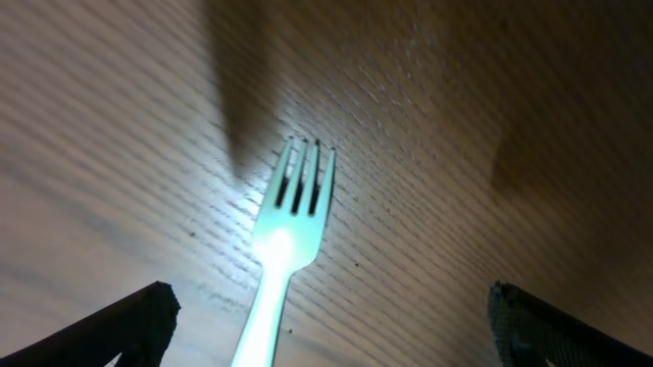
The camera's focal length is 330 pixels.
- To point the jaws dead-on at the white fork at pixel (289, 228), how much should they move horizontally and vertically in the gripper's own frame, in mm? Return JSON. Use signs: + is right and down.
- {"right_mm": -14, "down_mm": -3}
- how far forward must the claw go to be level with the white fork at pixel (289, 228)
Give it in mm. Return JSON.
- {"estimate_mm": 33}
